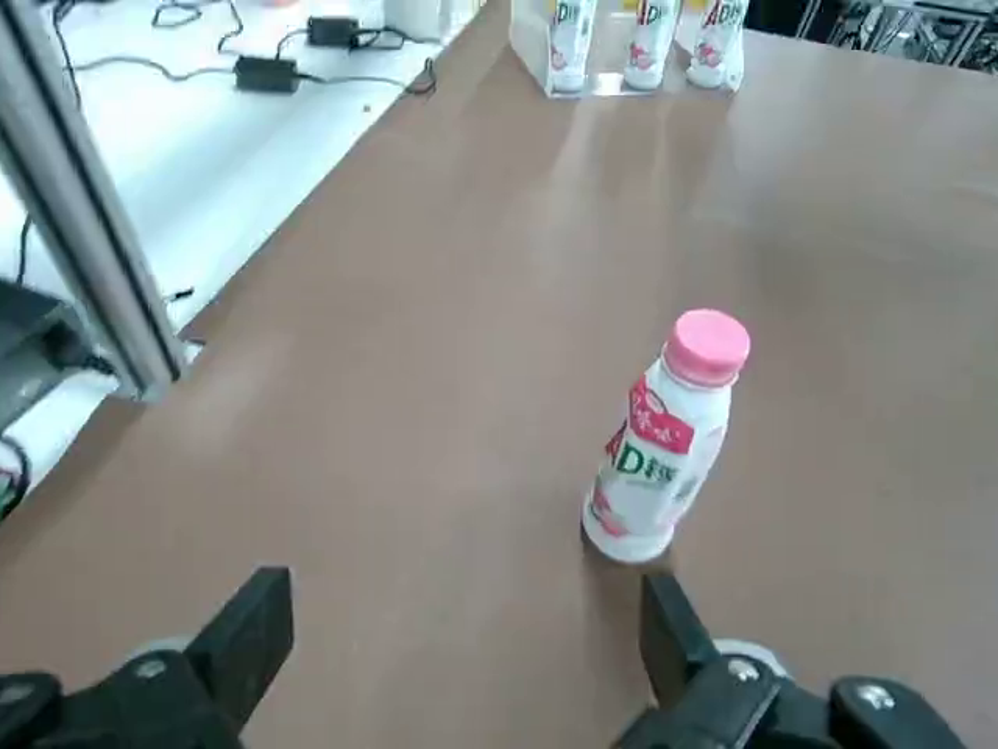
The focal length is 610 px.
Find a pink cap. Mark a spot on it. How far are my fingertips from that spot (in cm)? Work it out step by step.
Where the fingertips would meet: at (469, 579), depth: about 15.6 cm
Pink cap: at (710, 344), depth: about 30.4 cm
Ahead = object depth - fingertip depth = 30.4 - 15.6 = 14.8 cm
Right of the fingertips: about 11.3 cm
Down from the fingertips: about -7.0 cm
Straight-line distance = sqrt(ahead^2 + right^2 + down^2) = sqrt(14.8^2 + 11.3^2 + (-7.0)^2) = 19.9 cm
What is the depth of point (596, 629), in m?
0.40
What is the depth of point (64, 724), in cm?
9.5
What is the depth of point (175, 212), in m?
0.67
